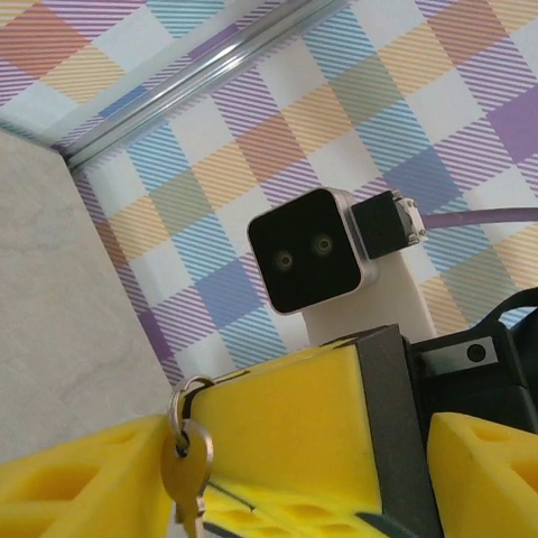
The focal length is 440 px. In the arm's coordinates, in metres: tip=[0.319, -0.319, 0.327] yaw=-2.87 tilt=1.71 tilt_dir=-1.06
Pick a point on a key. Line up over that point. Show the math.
Key: pixel (189, 495)
Going straight down, the gripper lands at: (303, 437)
Gap right in the picture: about -0.008 m
Gap up in the picture: about -0.012 m
Picture right, in the arm's axes = (cos(yaw), sin(yaw)) = (cos(-2.87), sin(-2.87)) = (-0.963, -0.268)
Picture up, in the arm's axes = (-sin(yaw), cos(yaw)) = (0.268, -0.963)
Move = gap right * picture right + gap up * picture up = -0.008 * (-0.963, -0.268) + (-0.012) * (0.268, -0.963) = (0.004, 0.014) m
Target = tip + move = (0.319, -0.319) + (0.004, 0.014) = (0.323, -0.305) m
Length of the move = sqrt(0.004^2 + 0.014^2) = 0.015 m
Already lined up (within 0.02 m)? 0.015 < 0.02, so yes
